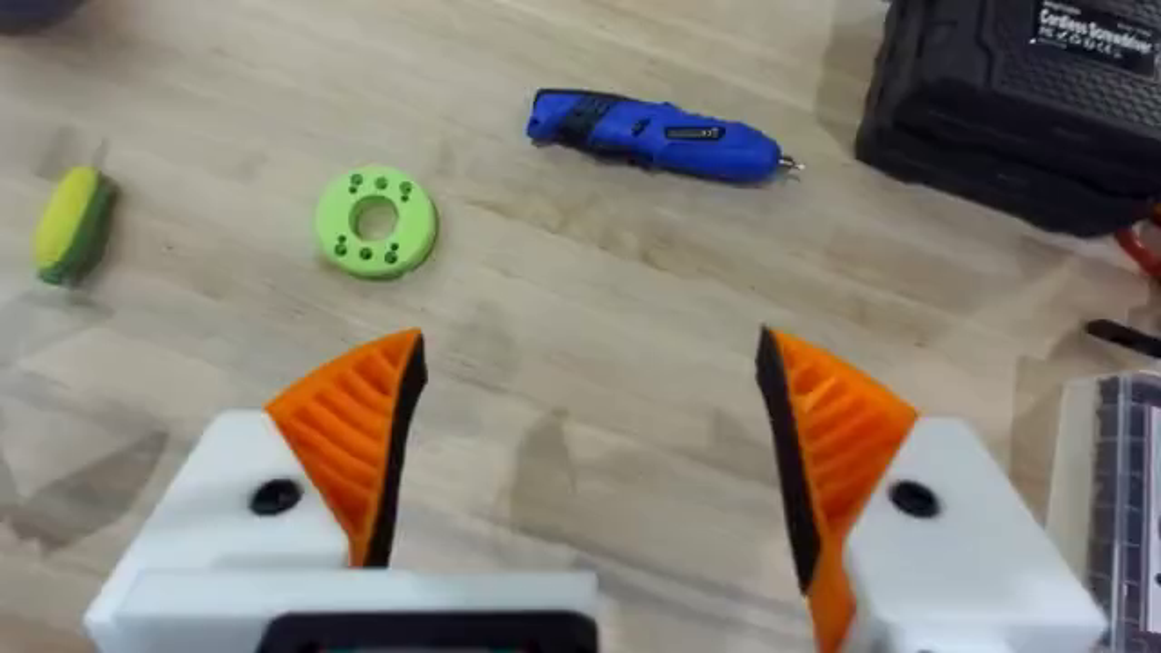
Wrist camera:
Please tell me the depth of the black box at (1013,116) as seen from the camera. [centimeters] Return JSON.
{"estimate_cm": 47.1}
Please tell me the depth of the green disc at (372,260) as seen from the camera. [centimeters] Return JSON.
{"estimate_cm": 50.5}
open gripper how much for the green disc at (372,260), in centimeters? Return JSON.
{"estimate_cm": 9.0}
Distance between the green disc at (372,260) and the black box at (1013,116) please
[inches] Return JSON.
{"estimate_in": 18.8}
